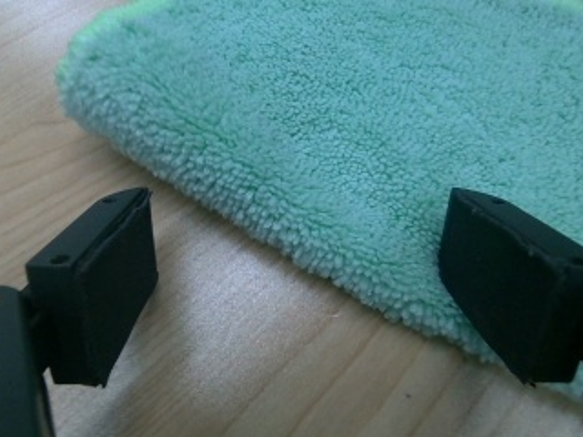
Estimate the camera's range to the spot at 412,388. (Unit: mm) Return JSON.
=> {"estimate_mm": 99}
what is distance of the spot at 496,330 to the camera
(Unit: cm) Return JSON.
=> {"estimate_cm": 7.8}
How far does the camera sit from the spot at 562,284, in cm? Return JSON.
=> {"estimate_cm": 6.5}
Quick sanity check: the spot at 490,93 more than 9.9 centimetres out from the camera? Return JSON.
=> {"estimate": true}
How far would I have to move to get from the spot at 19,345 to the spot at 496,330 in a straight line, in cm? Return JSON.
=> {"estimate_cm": 8.2}
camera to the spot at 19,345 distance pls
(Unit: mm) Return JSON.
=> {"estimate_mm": 53}
